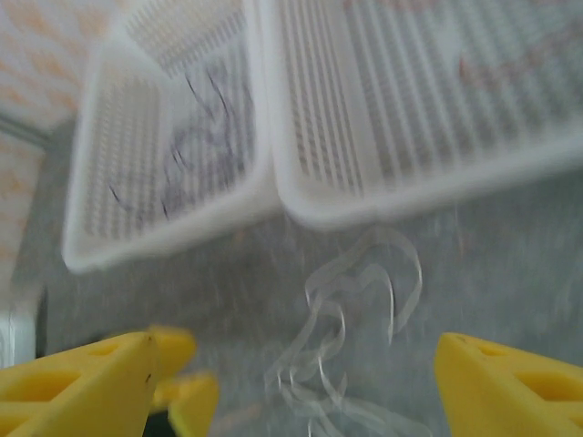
* **greater camera distance (the surface at x=119, y=346, the surface at x=397, y=26):** The surface at x=397, y=26.
* **d(the surface at x=331, y=313, the surface at x=566, y=188):** 195 mm.
* **range the surface at x=111, y=415 to the surface at x=495, y=308:** 244 mm.
